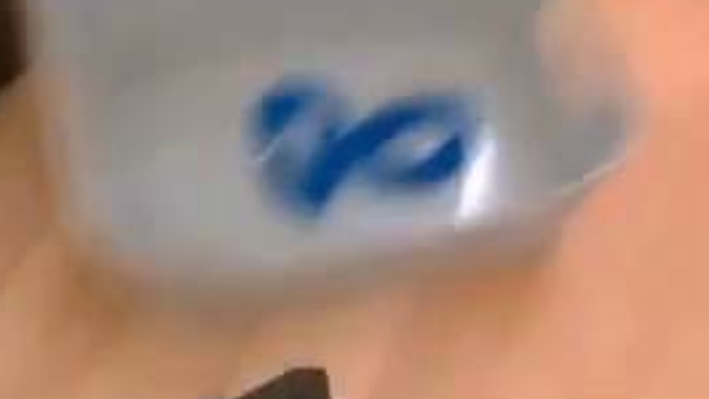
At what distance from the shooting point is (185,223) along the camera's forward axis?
0.37 m

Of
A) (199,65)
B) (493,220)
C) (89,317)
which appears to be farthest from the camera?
(199,65)

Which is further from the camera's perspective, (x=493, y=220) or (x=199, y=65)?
(x=199, y=65)

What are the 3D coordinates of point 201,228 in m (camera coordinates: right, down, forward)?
(-0.059, 0.012, 0.371)

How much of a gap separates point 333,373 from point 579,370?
102 mm

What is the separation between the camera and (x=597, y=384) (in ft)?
1.15

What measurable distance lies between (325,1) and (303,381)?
1.009ft

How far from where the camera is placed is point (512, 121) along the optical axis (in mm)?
404

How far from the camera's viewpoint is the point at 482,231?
325mm

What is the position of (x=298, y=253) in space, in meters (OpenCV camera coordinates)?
(-0.021, 0.022, 0.369)

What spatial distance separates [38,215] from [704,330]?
11.05 inches

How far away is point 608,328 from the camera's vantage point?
1.189 ft

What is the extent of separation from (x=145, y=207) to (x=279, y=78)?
8.3 centimetres

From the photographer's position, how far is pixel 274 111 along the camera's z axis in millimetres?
396

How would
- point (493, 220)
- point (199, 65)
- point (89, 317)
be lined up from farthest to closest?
point (199, 65) → point (89, 317) → point (493, 220)

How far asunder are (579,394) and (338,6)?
0.653 feet

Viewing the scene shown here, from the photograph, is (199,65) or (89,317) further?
(199,65)

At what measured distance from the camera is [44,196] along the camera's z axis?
0.38m

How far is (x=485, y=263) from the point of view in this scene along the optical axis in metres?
0.37

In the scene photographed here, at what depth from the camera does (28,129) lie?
15.46 inches

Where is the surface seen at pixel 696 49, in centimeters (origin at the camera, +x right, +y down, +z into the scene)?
(18.2, -8.1, 44.0)

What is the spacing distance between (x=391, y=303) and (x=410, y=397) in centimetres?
4.0
